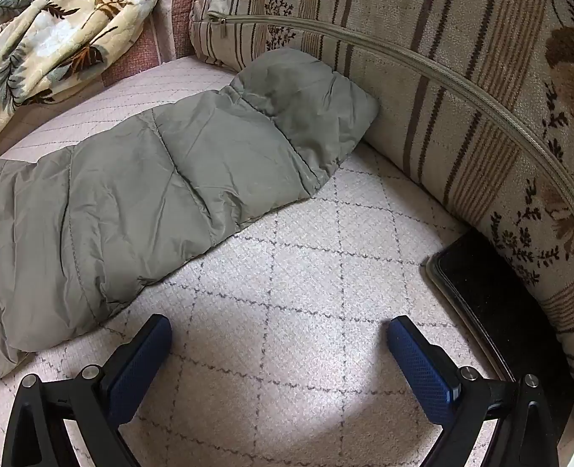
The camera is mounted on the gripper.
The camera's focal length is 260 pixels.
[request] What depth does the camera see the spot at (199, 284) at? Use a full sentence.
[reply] Relative to the camera, the spot at (199, 284) sits at a depth of 112 mm.
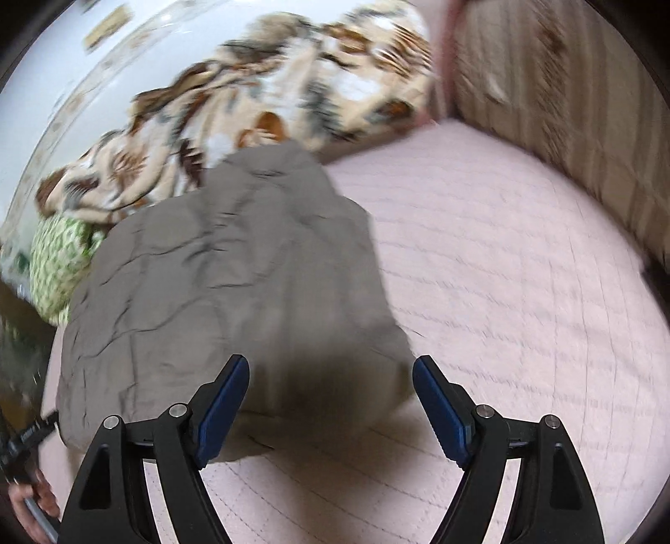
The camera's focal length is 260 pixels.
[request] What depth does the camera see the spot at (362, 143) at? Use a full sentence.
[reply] Relative to the camera, the spot at (362, 143) sits at a depth of 416 mm.
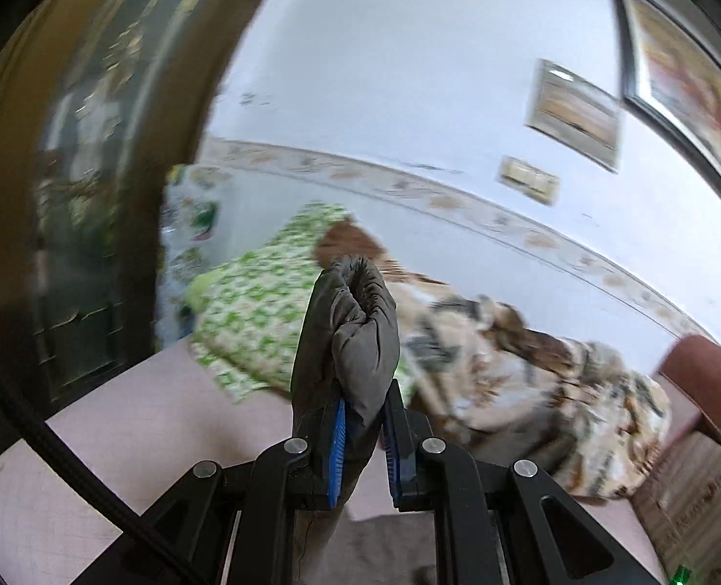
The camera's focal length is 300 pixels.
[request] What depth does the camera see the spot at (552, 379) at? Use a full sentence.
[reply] Relative to the camera, the spot at (552, 379) sits at a depth of 587 mm.
